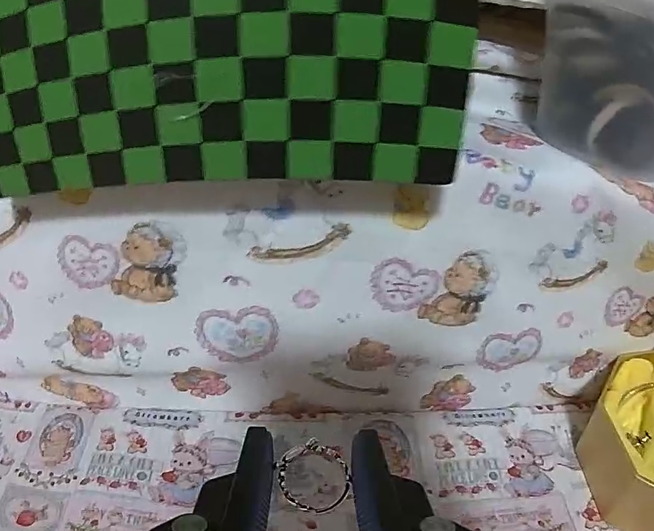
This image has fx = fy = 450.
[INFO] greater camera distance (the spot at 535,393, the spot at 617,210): The spot at 535,393.
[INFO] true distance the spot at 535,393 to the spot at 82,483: 25.4 centimeters.
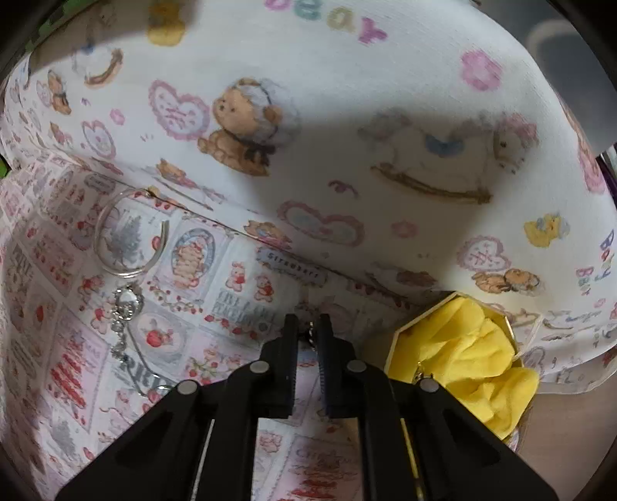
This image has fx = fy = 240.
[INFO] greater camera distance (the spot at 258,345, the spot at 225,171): The spot at 258,345.
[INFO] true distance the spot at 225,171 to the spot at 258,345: 9.0 centimeters.
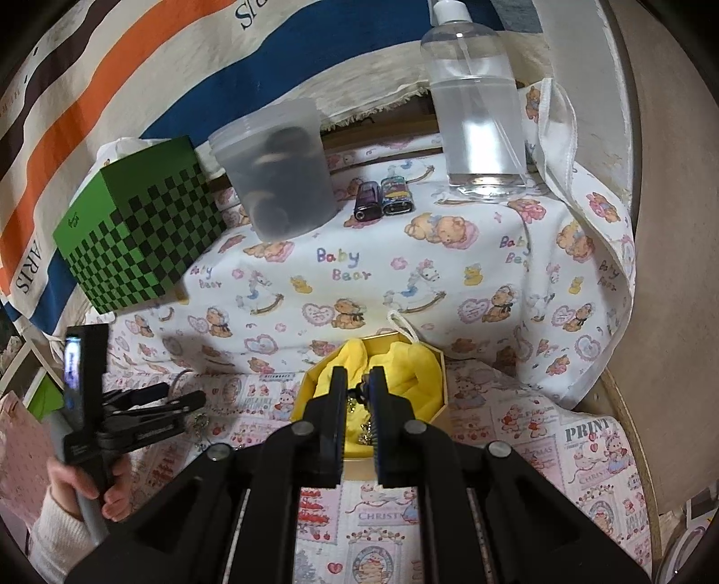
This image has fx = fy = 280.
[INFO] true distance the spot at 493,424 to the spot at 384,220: 18.5 centimeters.
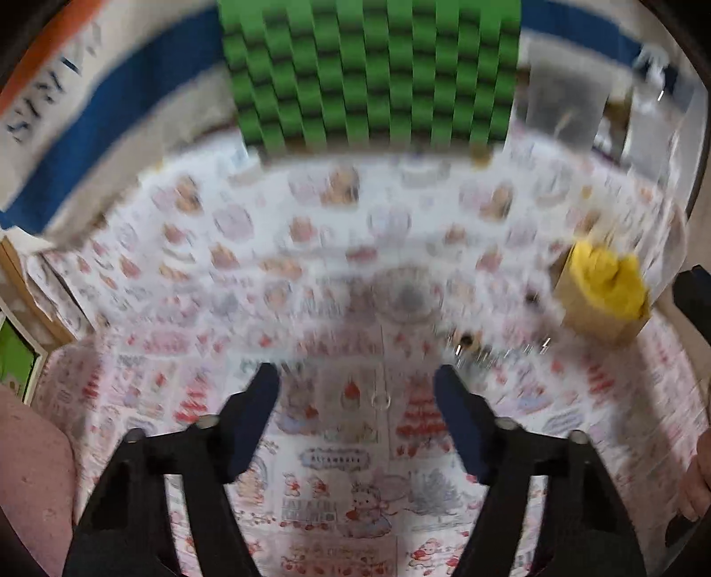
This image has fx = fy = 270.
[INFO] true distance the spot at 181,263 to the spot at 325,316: 16.3 centimeters.
